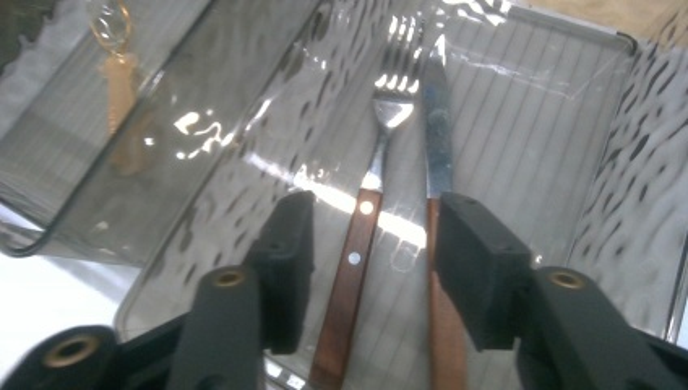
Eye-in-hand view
lens-to-spot at pixel (85, 21) distance: 10 in
the spot at pixel (555, 239) depth estimate: 7 in
the spot at pixel (26, 277)/the spot at pixel (633, 195) closer to camera: The spot at pixel (633, 195)
the spot at pixel (284, 171) distance from lens: 8 in
sensor-to-spot at pixel (623, 41) distance: 8 in
the spot at pixel (216, 75) range from camera: 7 in
